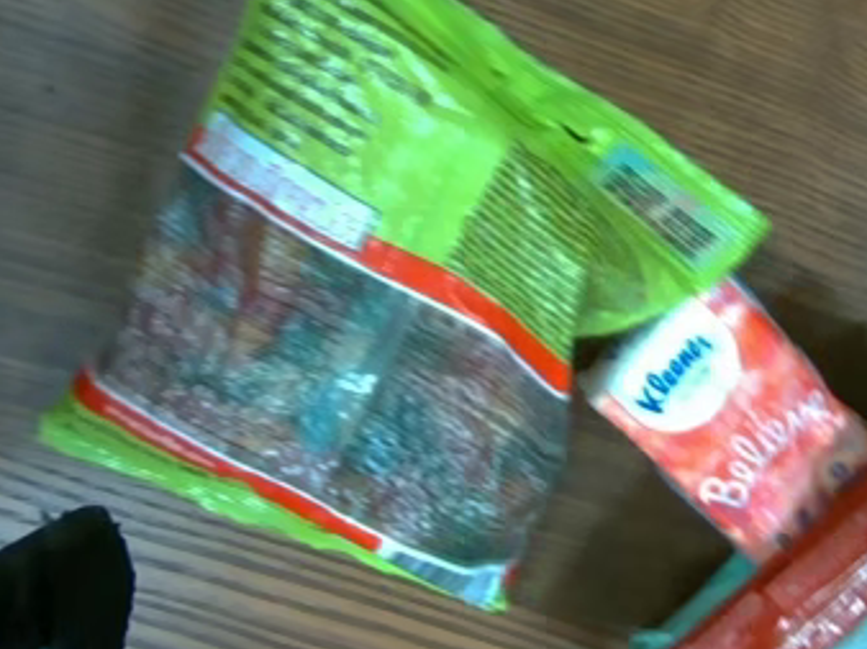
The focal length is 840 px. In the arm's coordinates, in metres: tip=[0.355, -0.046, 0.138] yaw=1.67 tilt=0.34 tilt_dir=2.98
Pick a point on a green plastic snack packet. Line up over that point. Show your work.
Green plastic snack packet: at (429, 216)
Where the gripper would land: (504, 345)
Gap right in the image ~ -0.018 m
Gap up in the image ~ 0.030 m
Image right, in the arm's axes = (cos(yaw), sin(yaw)) = (cos(1.67), sin(1.67)) = (-0.099, 0.995)
Image up, in the arm's axes = (-sin(yaw), cos(yaw)) = (-0.995, -0.099)
Move = gap right * image right + gap up * image up = -0.018 * (-0.099, 0.995) + 0.030 * (-0.995, -0.099) = (-0.028, -0.021) m
Goal = tip + move = (0.355, -0.046) + (-0.028, -0.021) = (0.327, -0.067) m
Length of the move = sqrt((-0.028)**2 + (-0.021)**2) = 0.035 m
Lined up before moving (within 0.02 m)? 0.035 >= 0.02, so no
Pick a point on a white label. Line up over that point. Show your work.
White label: at (681, 362)
Where the gripper would land: (504, 345)
Gap right in the image ~ 0.047 m
Gap up in the image ~ -0.010 m
Image right, in the arm's axes = (cos(yaw), sin(yaw)) = (cos(1.67), sin(1.67)) = (-0.099, 0.995)
Image up, in the arm's axes = (-sin(yaw), cos(yaw)) = (-0.995, -0.099)
Move = gap right * image right + gap up * image up = 0.047 * (-0.099, 0.995) + (-0.010) * (-0.995, -0.099) = (0.005, 0.048) m
Goal = tip + move = (0.355, -0.046) + (0.005, 0.048) = (0.360, 0.002) m
Length of the move = sqrt(0.005**2 + 0.048**2) = 0.048 m
Lined up before moving (within 0.02 m)? 0.048 >= 0.02, so no
